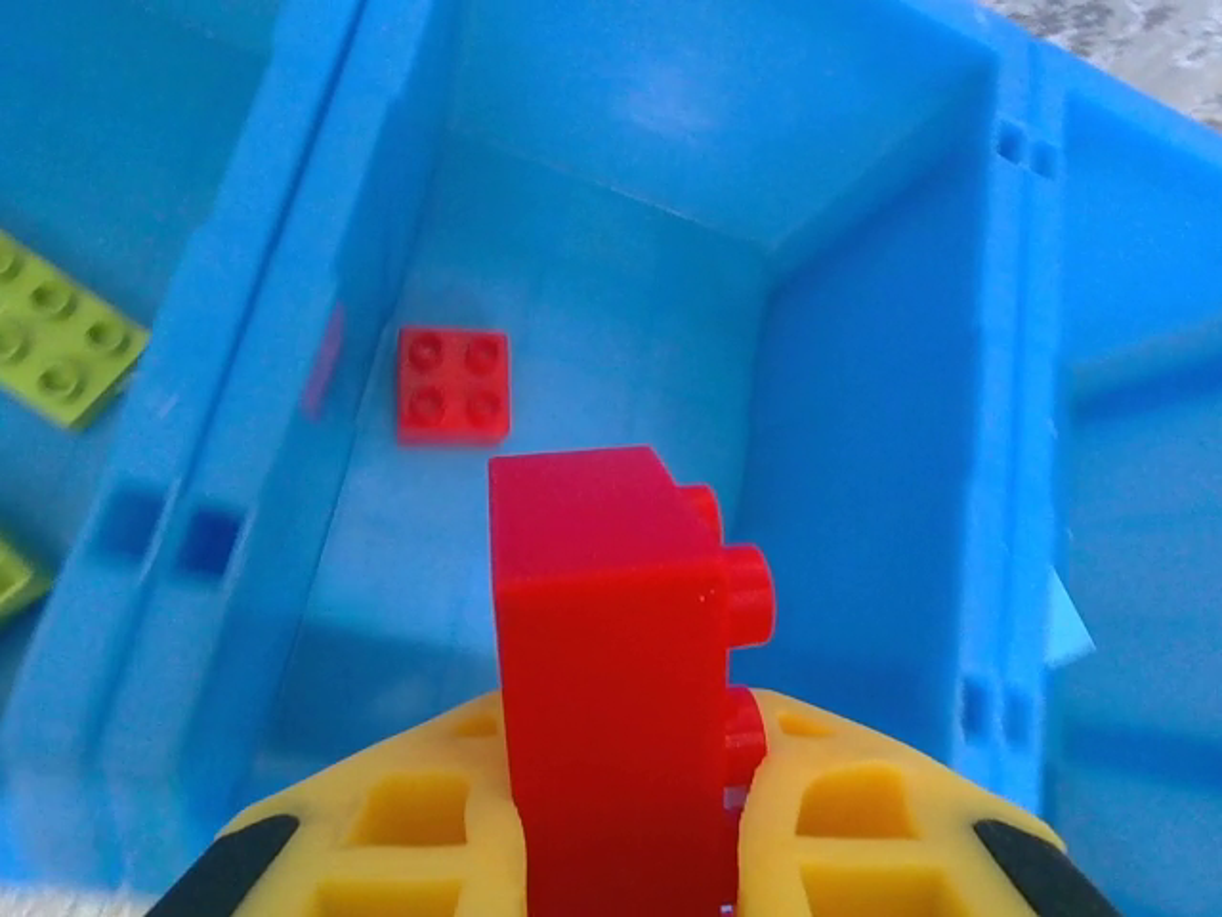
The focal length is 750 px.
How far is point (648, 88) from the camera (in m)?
0.222
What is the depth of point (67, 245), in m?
0.210
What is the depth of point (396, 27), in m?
0.136
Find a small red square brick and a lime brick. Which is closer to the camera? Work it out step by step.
Small red square brick: pixel (453, 386), depth: about 21.8 cm
Lime brick: pixel (58, 352), depth: about 19.4 cm
Depths: 19.4 < 21.8
Answer: lime brick
